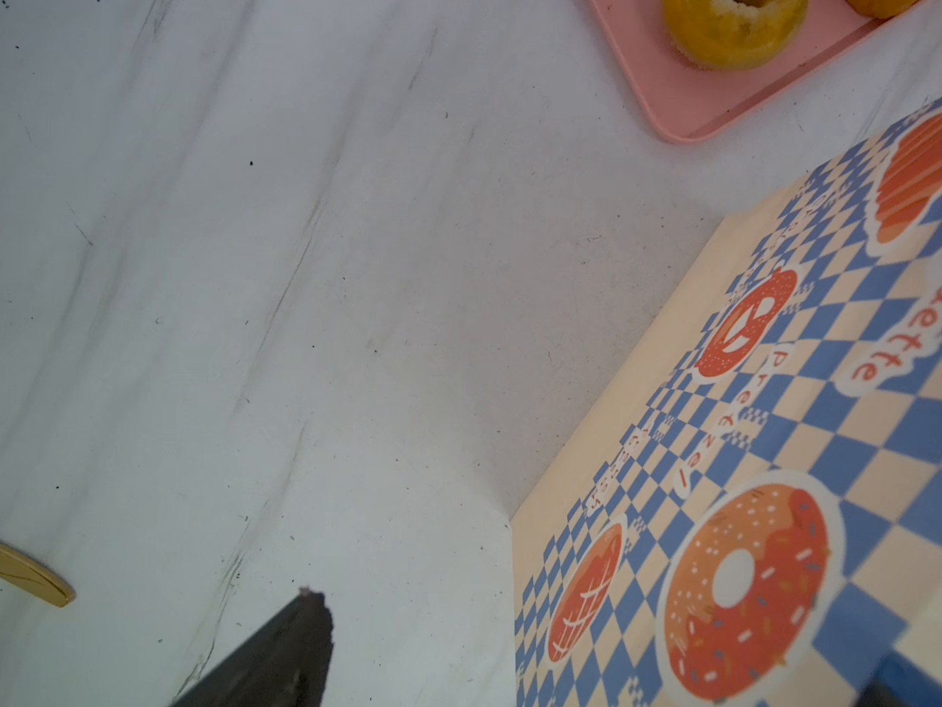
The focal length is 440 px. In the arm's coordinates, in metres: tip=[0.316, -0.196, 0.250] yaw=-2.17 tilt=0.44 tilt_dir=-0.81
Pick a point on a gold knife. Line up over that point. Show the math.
Gold knife: pixel (29, 578)
Going straight down, the gripper lands at: (500, 417)
Offset right in the picture ~ -0.328 m
Offset up in the picture ~ -0.096 m
Picture right, in the arm's axes = (cos(yaw), sin(yaw)) = (cos(-2.17), sin(-2.17)) = (-0.564, -0.826)
Picture up, in the arm's axes = (-sin(yaw), cos(yaw)) = (0.826, -0.564)
Move = offset right * picture right + offset up * picture up = -0.328 * (-0.564, -0.826) + (-0.096) * (0.826, -0.564) = (0.106, 0.325) m
New position = tip + move = (0.316, -0.196) + (0.106, 0.325) = (0.422, 0.129) m
Distance to move = sqrt(0.106**2 + 0.325**2) = 0.342 m
Lined up already (within 0.02 m)? 0.342 >= 0.02, so no
